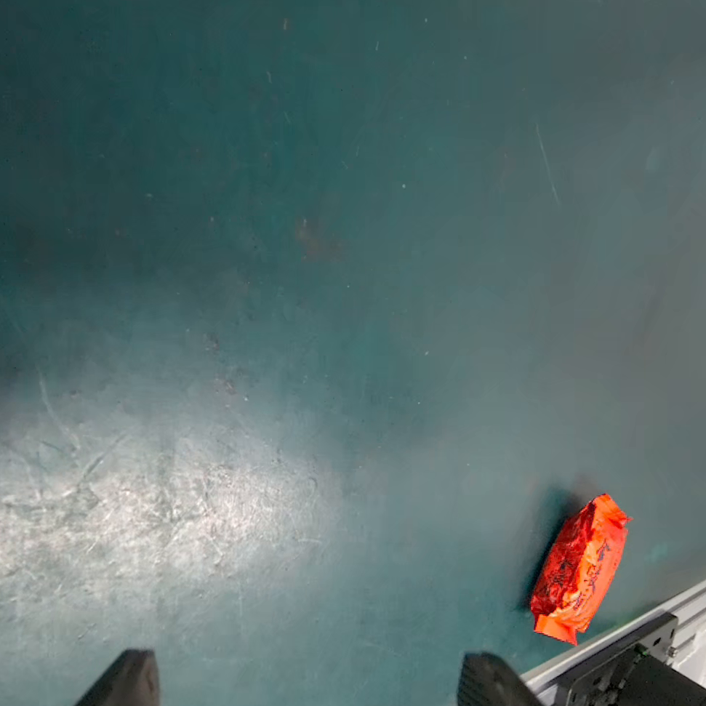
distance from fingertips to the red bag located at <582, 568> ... 28 centimetres
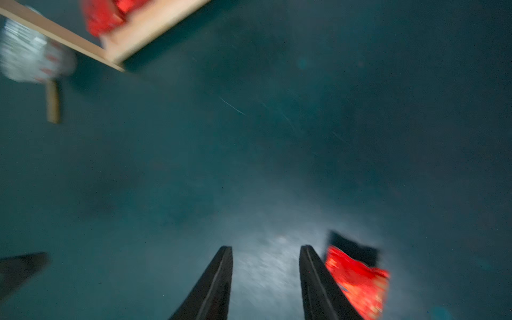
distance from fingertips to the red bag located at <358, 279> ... 13 centimetres
